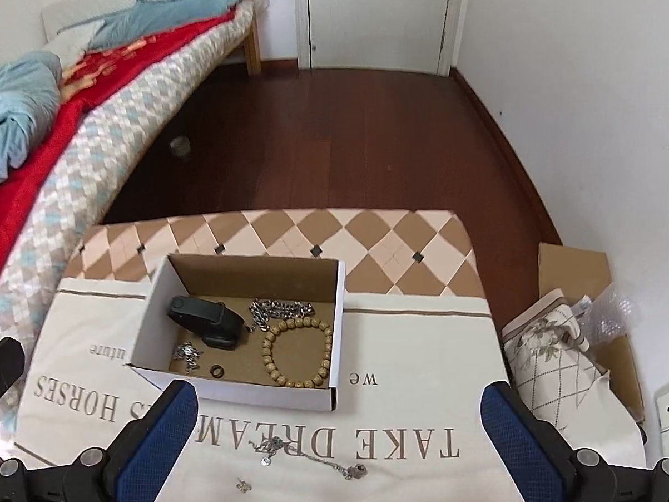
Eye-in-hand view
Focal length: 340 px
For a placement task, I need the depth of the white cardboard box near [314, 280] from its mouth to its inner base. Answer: 2.8 inches
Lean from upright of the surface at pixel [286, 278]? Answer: 3 degrees
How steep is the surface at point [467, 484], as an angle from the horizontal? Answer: 0 degrees
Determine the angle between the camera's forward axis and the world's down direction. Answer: 40 degrees
